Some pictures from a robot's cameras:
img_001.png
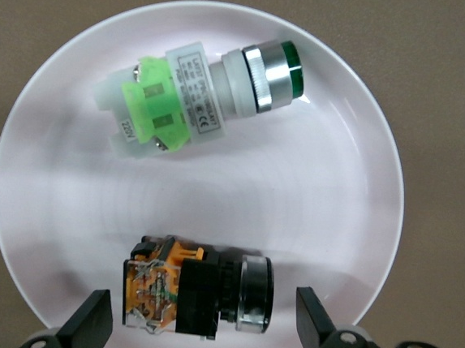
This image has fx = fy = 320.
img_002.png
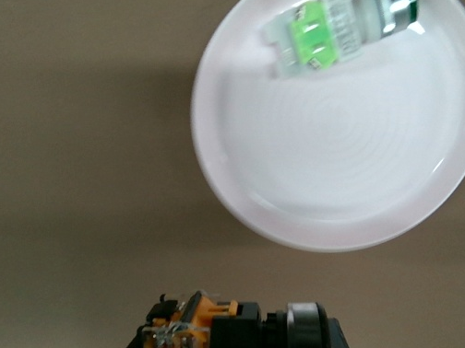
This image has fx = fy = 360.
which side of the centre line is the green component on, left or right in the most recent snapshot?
right
